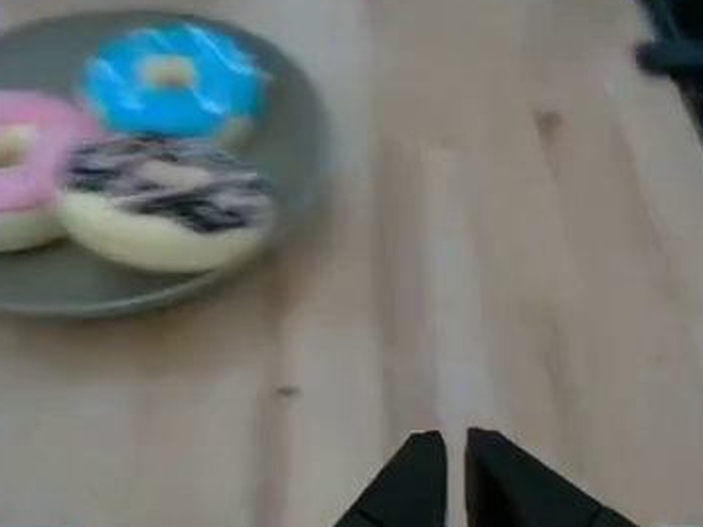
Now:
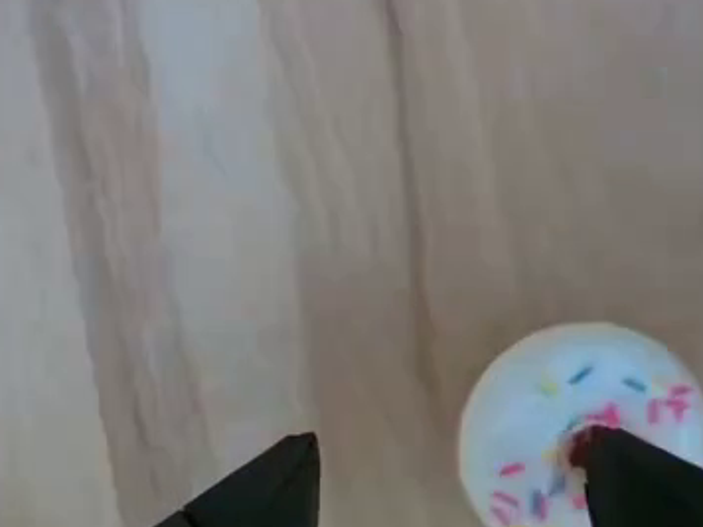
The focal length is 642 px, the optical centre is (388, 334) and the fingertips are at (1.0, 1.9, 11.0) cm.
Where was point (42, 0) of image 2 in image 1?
[385, 356]
